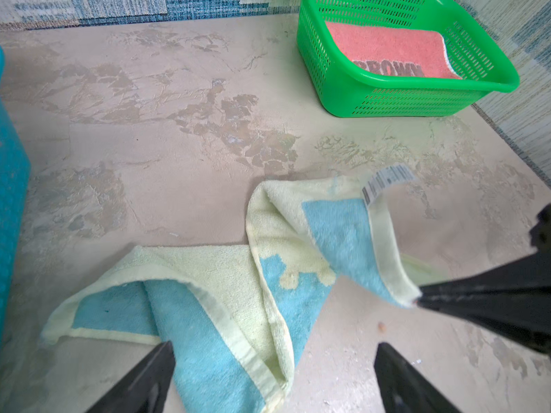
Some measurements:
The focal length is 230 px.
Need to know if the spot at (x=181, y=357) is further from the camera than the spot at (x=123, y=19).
Nope

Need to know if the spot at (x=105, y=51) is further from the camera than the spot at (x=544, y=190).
Nope

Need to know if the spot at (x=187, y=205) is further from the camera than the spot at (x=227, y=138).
Nope

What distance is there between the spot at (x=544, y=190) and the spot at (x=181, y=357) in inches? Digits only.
26.2

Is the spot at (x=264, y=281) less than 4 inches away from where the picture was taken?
Nope

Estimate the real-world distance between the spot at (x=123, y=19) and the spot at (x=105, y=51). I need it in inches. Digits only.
3.9

